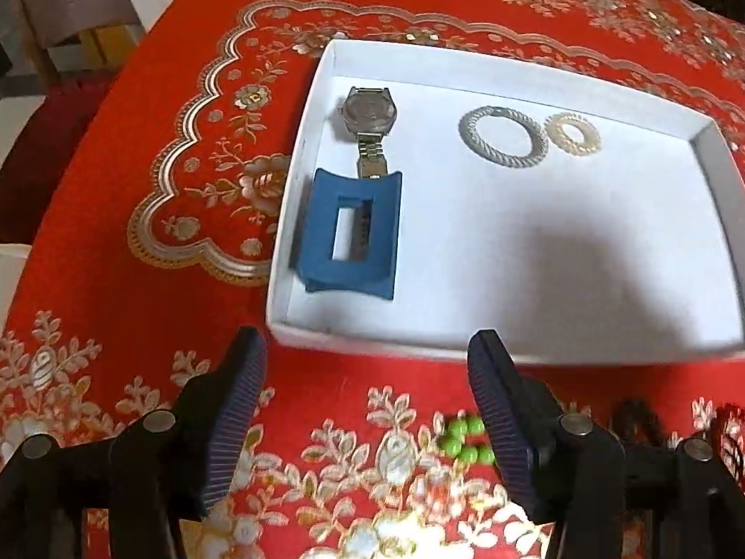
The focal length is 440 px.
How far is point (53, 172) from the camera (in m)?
0.636
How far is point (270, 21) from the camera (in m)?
0.353
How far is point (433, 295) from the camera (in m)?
0.235
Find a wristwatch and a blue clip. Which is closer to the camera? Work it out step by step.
Wristwatch: pixel (368, 110), depth ≈ 27.1 cm
Blue clip: pixel (368, 274), depth ≈ 21.2 cm
Compare the depths: 21.2 < 27.1
Closer: blue clip
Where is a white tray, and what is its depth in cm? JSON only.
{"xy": [629, 252], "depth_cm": 25.5}
